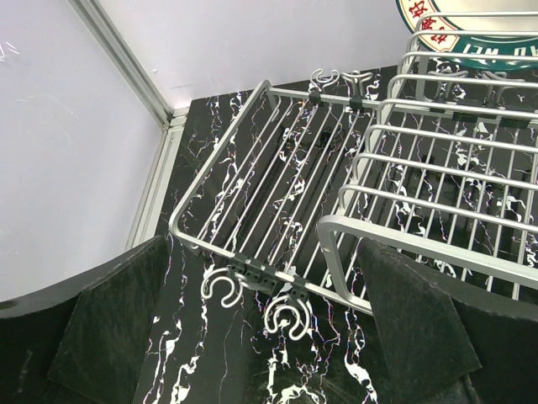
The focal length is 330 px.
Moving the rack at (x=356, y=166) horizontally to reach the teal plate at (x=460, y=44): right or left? right
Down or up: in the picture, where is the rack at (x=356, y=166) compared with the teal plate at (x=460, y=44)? down
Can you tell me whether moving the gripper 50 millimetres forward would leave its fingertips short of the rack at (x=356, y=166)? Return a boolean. True
